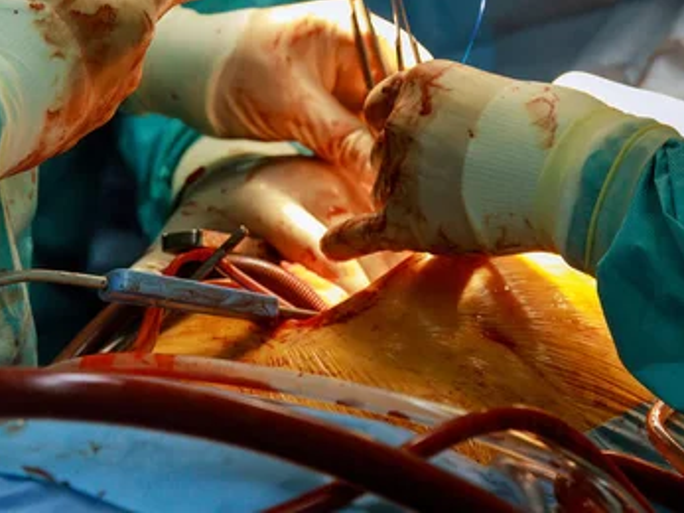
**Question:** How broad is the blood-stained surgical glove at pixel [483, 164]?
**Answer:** For the blood-stained surgical glove at pixel [483, 164], the width is 3.9 inches.

